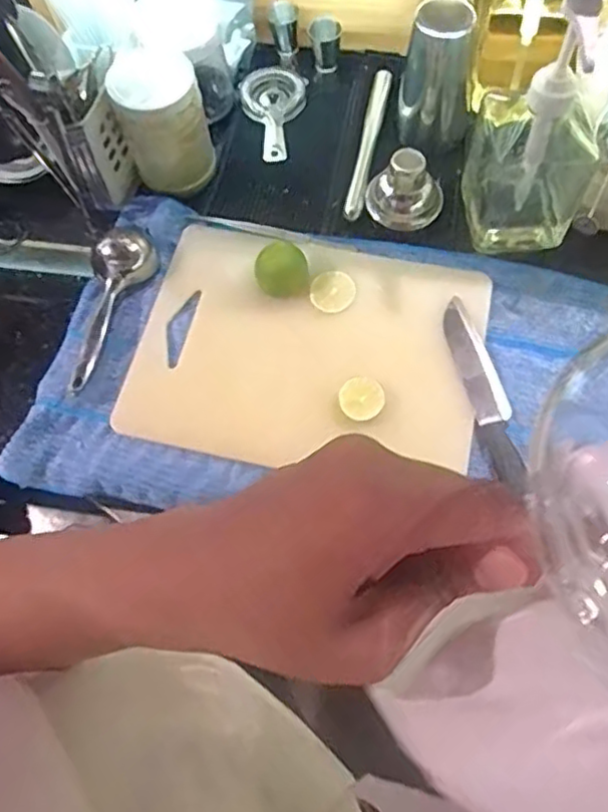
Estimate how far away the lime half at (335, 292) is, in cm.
70.2
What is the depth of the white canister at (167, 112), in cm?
71.9
